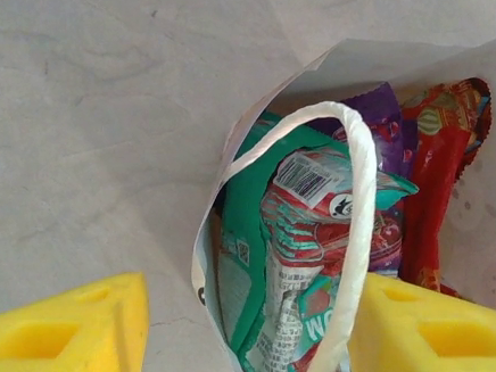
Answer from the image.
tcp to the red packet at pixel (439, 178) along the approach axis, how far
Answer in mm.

140

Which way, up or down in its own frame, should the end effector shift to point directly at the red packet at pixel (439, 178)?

down

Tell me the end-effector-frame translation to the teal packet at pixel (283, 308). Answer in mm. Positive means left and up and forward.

-16, -70, 60

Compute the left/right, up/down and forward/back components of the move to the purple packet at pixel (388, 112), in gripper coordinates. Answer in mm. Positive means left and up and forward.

-77, -24, 148

